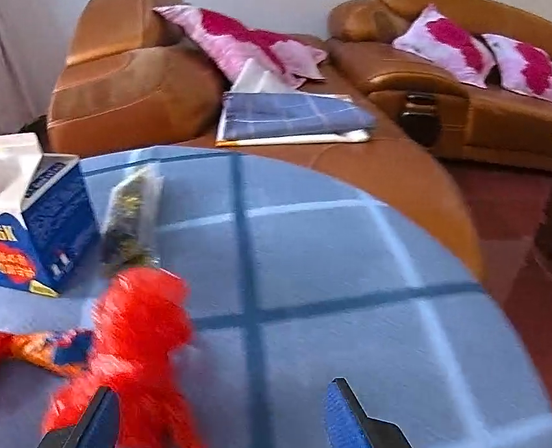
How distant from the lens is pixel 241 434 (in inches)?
6.68

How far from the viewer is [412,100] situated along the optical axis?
156.9 centimetres

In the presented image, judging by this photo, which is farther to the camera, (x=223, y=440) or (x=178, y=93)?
(x=178, y=93)

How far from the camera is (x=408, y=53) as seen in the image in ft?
5.78

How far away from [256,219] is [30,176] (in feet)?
0.55

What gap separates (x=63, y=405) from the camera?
0.447 ft

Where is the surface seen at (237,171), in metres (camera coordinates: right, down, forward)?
(-0.034, -0.049, 0.364)

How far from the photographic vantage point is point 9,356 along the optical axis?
19.4 cm

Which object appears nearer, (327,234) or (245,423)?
(245,423)

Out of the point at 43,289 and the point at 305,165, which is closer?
the point at 43,289

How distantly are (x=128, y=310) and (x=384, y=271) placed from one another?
16.9 centimetres

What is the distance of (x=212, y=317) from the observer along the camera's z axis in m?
0.23

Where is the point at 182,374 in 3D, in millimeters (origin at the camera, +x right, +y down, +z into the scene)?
(-48, 79, 197)

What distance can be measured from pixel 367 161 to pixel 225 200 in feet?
2.07

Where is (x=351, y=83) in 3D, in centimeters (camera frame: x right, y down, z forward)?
(33.9, -62.0, 167.3)

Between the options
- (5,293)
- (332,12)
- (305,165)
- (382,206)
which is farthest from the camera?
(332,12)

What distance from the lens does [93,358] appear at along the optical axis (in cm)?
15.3

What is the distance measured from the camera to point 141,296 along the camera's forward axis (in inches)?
5.96

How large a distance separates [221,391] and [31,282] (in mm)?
162

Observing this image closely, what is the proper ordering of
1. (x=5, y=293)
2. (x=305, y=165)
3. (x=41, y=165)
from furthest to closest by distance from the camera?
(x=305, y=165), (x=5, y=293), (x=41, y=165)

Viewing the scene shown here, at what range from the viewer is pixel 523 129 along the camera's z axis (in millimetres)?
1639

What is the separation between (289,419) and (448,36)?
2.14 meters

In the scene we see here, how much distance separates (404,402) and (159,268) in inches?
7.10
